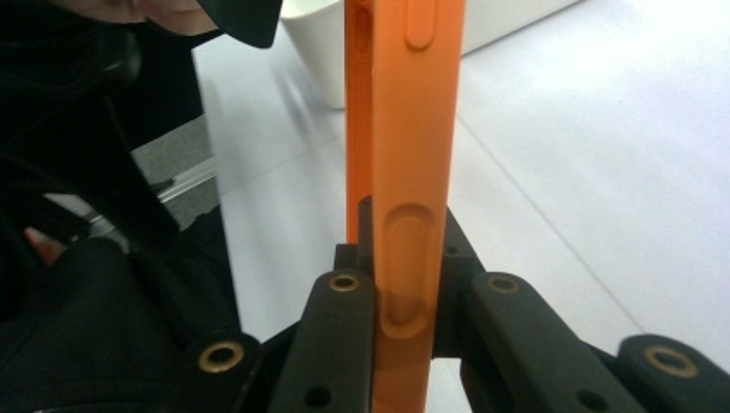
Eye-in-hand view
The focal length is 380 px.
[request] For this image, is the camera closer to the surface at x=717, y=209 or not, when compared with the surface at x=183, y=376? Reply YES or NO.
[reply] NO
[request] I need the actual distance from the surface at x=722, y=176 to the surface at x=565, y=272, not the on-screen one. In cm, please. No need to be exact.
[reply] 11cm
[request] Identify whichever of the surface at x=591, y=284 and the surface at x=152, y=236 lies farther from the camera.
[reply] the surface at x=152, y=236
